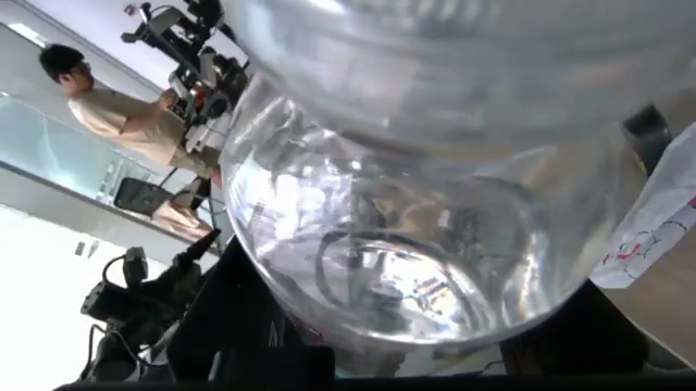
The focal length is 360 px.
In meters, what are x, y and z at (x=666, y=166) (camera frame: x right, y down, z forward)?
(0.388, -0.033, 0.425)

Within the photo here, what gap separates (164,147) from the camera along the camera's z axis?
2.270 meters

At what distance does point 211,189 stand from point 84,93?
958 mm

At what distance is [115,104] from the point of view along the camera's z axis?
2.072m

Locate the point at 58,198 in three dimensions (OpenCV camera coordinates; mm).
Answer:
(-1689, 26, 2042)

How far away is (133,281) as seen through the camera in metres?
0.533

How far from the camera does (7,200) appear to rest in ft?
6.348

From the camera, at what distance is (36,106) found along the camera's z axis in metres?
2.864

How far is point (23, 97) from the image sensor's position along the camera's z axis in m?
2.802

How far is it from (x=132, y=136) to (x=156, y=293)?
6.408 feet

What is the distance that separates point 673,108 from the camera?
487 mm

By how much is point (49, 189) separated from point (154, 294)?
2046 millimetres

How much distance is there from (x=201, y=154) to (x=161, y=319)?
6.798 ft

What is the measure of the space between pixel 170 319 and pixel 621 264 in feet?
2.074

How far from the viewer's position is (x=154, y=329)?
547mm

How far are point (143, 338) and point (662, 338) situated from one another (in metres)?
0.693

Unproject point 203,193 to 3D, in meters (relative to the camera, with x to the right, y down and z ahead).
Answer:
(-1.055, 0.000, 2.598)

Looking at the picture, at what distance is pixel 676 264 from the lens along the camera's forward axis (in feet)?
1.352
